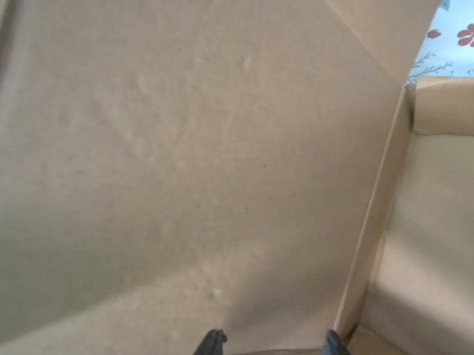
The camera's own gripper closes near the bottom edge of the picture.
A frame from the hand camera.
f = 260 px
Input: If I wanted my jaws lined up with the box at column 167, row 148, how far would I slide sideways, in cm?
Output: Left by 3.3 cm
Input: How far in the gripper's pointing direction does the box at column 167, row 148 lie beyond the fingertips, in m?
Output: About 0.022 m
